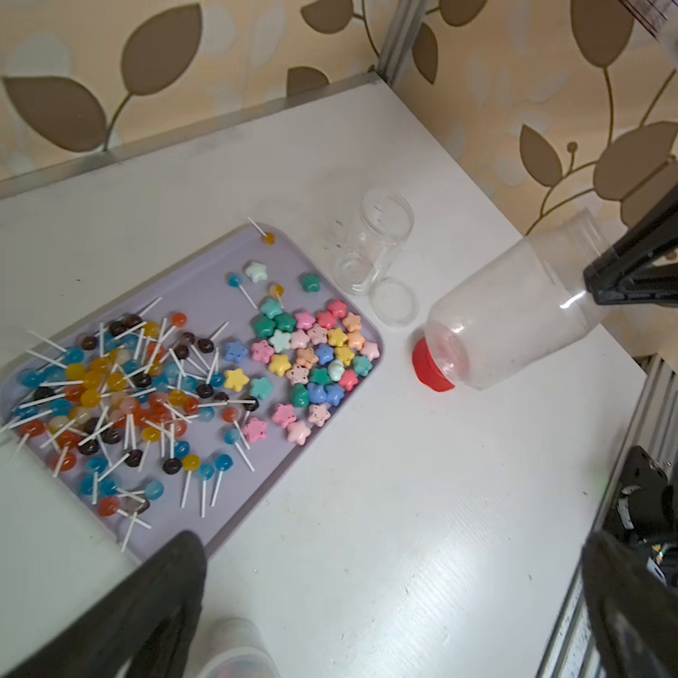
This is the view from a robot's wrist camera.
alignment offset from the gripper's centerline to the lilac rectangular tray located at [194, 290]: left: 214 millimetres / down: 53 millimetres
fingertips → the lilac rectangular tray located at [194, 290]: 390 millimetres
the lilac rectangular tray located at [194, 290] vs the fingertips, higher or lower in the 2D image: higher
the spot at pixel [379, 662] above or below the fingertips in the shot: below
